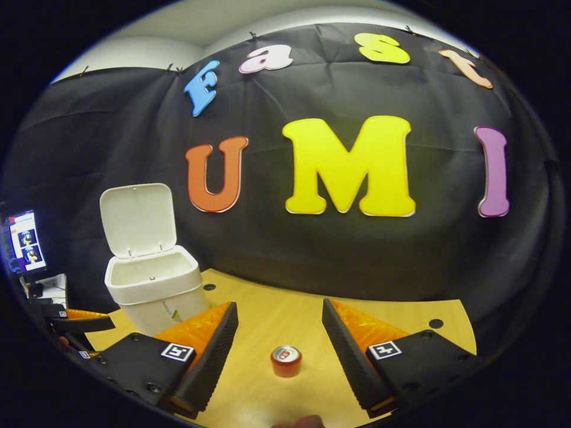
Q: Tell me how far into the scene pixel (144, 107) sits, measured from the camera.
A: 572 millimetres
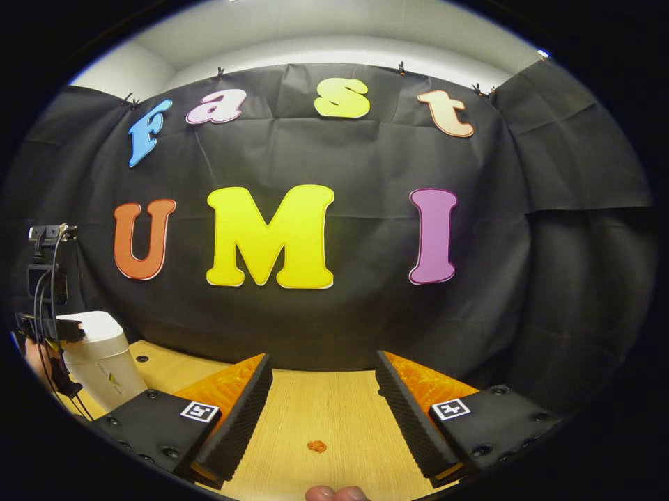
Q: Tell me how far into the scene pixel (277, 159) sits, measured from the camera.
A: 579 millimetres
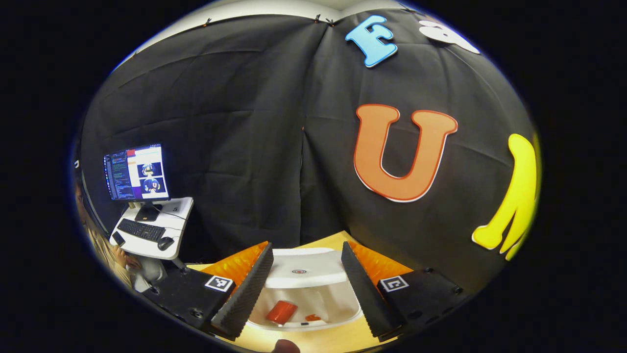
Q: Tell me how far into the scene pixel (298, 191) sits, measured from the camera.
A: 782 millimetres
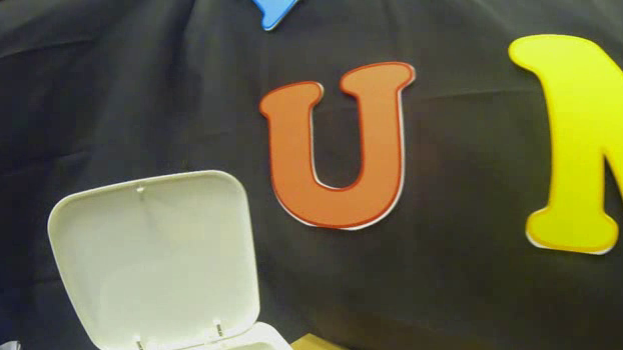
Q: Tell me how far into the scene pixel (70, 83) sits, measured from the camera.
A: 716 millimetres
